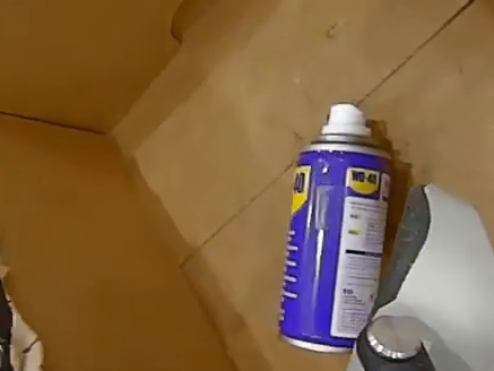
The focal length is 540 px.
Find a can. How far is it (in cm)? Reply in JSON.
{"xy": [336, 238], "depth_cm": 24.7}
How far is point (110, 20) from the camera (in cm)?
31.0
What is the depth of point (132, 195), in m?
0.350
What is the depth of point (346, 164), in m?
0.245
